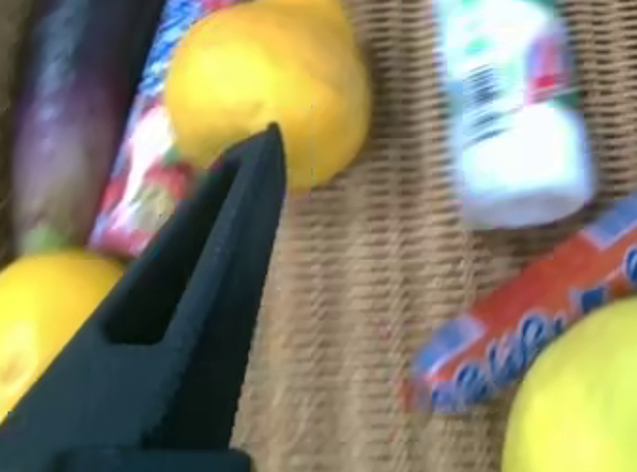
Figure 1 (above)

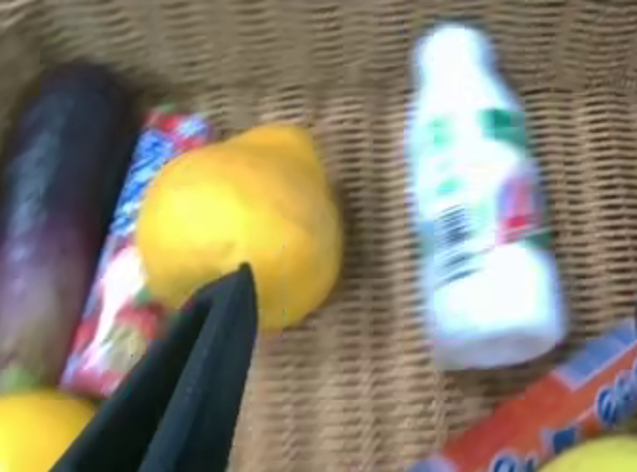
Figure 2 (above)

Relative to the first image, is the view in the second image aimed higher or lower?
Higher.
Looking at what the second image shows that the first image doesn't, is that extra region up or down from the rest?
Up.
